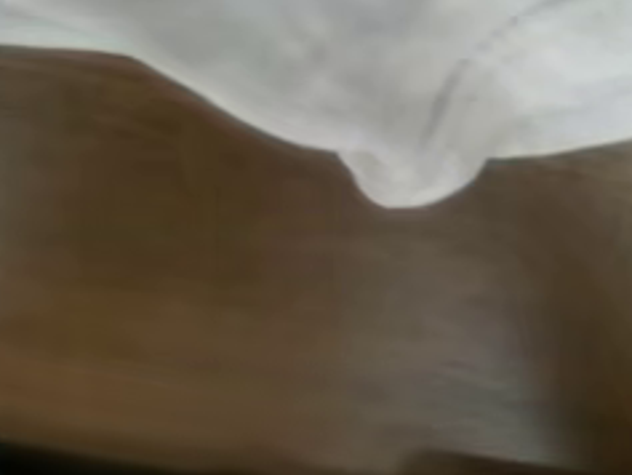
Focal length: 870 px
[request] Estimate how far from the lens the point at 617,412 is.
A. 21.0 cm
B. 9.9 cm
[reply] A
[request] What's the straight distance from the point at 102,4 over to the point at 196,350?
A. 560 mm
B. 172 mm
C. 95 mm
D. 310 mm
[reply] C
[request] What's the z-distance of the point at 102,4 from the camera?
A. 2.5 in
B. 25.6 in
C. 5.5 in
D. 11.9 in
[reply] C
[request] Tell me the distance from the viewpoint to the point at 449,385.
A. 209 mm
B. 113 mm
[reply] A
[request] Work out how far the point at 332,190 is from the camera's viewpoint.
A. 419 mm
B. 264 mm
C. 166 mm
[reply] C
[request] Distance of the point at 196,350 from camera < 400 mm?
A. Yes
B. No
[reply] A
